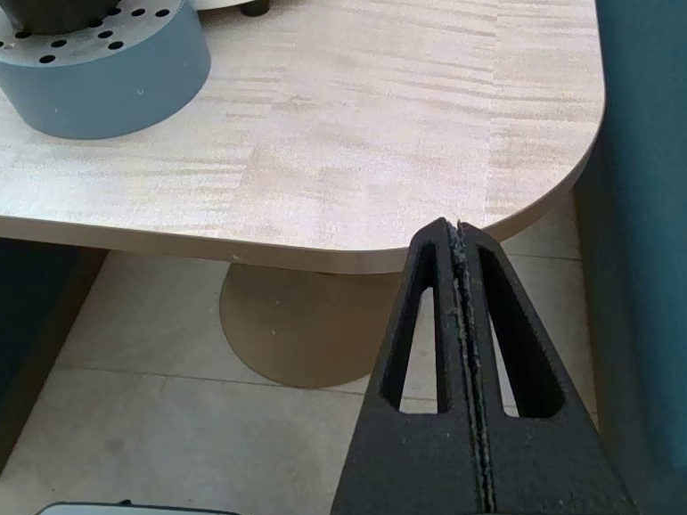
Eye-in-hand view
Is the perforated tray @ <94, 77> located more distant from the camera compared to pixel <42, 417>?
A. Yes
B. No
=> B
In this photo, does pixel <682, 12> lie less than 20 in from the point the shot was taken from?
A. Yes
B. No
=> B
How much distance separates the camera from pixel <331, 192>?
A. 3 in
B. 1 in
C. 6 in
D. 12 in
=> D
